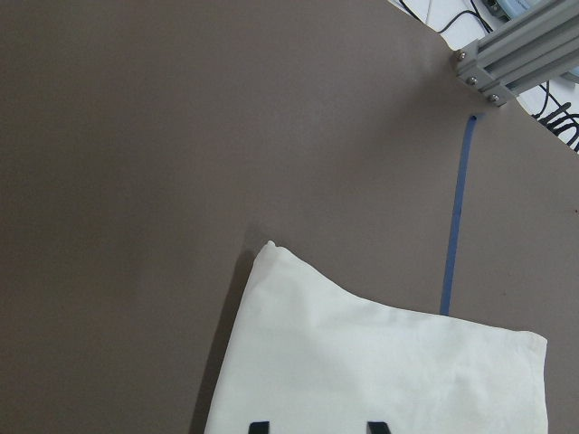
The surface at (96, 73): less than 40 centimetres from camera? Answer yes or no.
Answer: Yes.
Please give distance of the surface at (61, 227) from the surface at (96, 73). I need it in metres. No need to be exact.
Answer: ~0.09 metres.
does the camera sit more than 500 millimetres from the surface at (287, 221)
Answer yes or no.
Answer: No.
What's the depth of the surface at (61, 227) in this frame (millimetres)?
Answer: ~220 millimetres.
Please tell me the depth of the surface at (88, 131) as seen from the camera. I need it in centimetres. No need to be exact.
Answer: ~24 centimetres.
